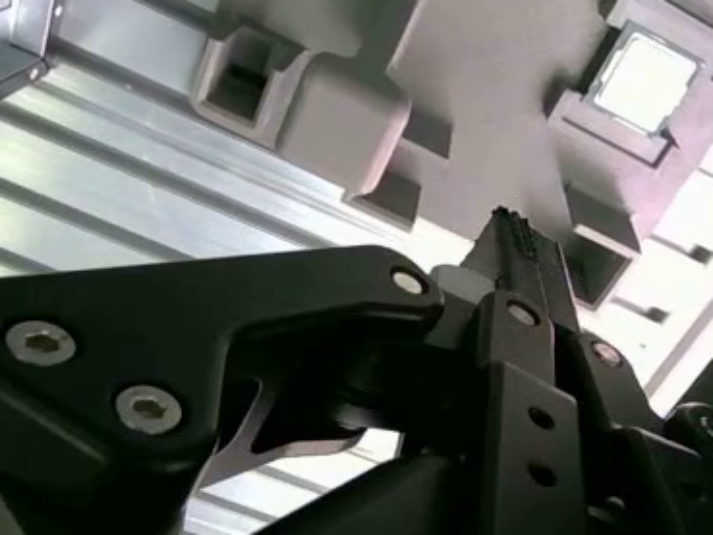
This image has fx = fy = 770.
The camera is separated from point (306, 76) by 7.9 inches.
The photo places point (688, 485) at a depth of 3.6 inches.
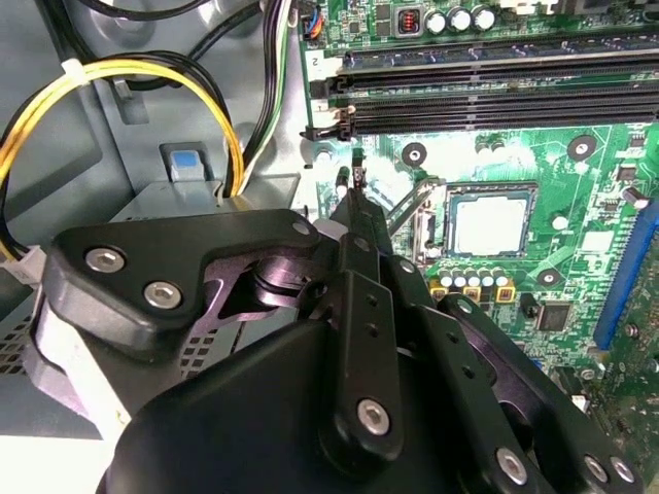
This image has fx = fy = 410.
The camera is separated from point (311, 361) by 3.1 inches.
The photo places point (20, 239) at a depth of 6.3 inches.
